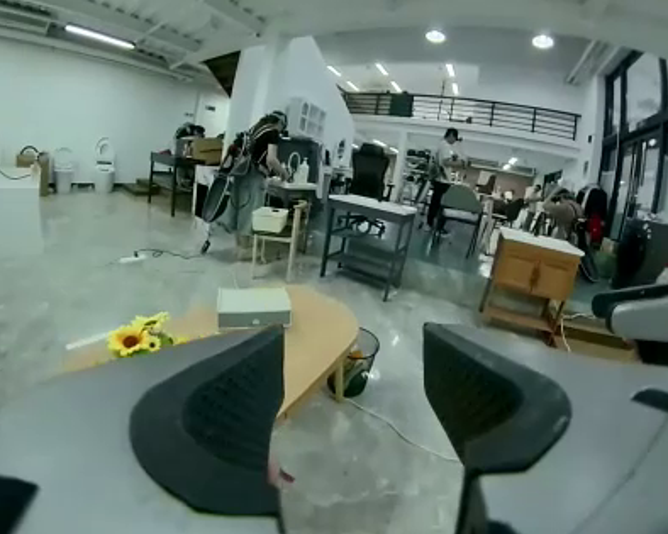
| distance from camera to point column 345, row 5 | 1.9m |
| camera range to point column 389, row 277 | 2.1m |
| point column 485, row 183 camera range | 3.1m |
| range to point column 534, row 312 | 1.9m |
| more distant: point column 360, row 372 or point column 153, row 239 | point column 153, row 239 |
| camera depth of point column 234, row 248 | 2.8m |
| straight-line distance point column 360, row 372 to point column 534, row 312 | 1.7m |
